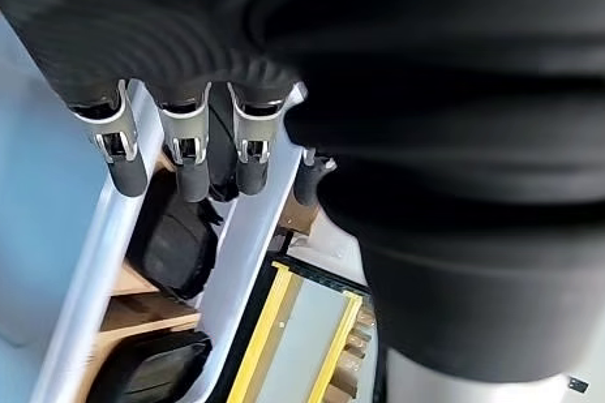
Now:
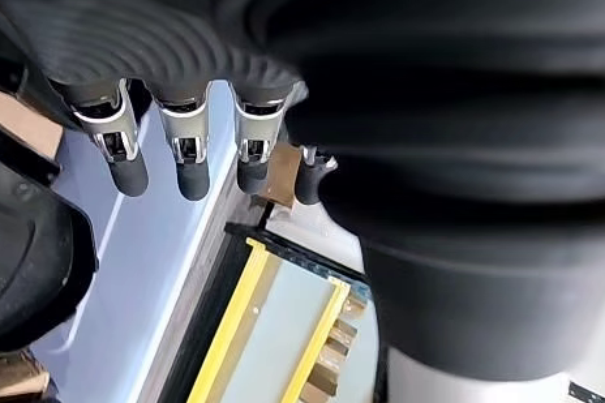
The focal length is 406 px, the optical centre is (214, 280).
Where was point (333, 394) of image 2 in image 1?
[353, 395]
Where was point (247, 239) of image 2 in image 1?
[272, 262]
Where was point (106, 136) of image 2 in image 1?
on the gripper
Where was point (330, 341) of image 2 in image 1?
[348, 347]
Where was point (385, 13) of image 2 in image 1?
on the gripper
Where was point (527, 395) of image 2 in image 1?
on the gripper
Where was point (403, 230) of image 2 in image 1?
on the gripper
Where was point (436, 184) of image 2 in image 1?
on the gripper
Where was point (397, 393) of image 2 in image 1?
on the gripper
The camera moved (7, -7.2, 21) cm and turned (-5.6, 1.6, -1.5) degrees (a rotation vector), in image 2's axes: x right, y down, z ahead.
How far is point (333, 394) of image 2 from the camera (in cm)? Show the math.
Match in image 1: (353, 395)
Lens distortion: small
With the camera's turn undone = (353, 395) rotated by (5.6, -1.6, 1.5) degrees = (335, 356)
Shift in y = 356 - 394 = -38 px
Pixels from centre = 356 - 280 = 76 px
Depth = (focal length * move down - pixels from centre * move ahead) / shift = (406 * (-7.2) - 76 * 21) / (-38) = (-2923.2 - 1596) / (-38) = -4519.2 / (-38) = 118.9 cm
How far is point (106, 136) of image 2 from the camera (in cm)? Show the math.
Match in image 1: it moves with the camera, so can't triangulate
Depth by eye ~ 14.1 cm
